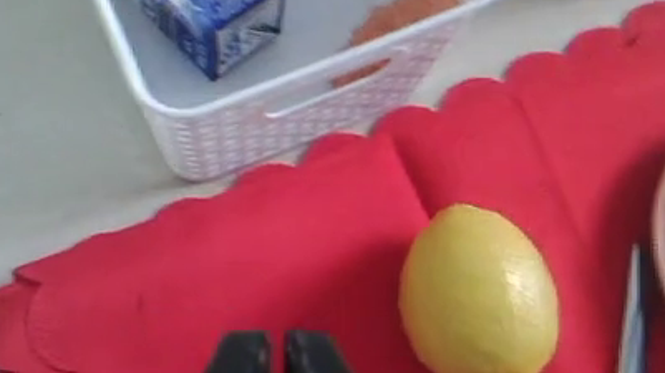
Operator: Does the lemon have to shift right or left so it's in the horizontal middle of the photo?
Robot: left
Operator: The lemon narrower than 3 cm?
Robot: no
